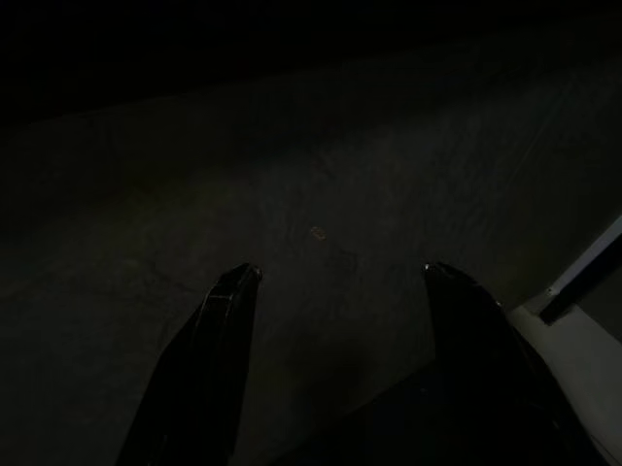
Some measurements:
1. Determine whether the point at [343, 66] or the point at [600, 323] is closer to the camera. Reply in plain English.
Comparing the point at [343, 66] with the point at [600, 323], the nearer to the camera is the point at [343, 66].
2. Is the point at [128, 169] nearer the camera than the point at [356, 308], or is it the reverse? Reply in plain English.
Comparing how far the point at [128, 169] and the point at [356, 308] are from the camera, the nearer is the point at [128, 169].
3. How far away does the point at [541, 184] sit from the point where this was shot? Reply in plain English.
Relative to the camera, the point at [541, 184] sits at a depth of 436 millimetres.
4. Find the real distance, not the image one, between the point at [600, 323] and the point at [356, 308]. Reply in plain English.
The distance separating the point at [600, 323] and the point at [356, 308] is roughly 793 millimetres.
5. From this vantage point, how far off is the point at [274, 125]? Reply in plain English.
The camera is separated from the point at [274, 125] by 184 millimetres.
6. Estimate the distance between the camera and the point at [33, 249]. Reply in plain English.
The distance between the lens and the point at [33, 249] is 160 millimetres.
7. If I drew a straight line from the point at [343, 66] to the point at [541, 184], how long would it be? Reply in plain English.
Going straight from the point at [343, 66] to the point at [541, 184] covers 351 millimetres.
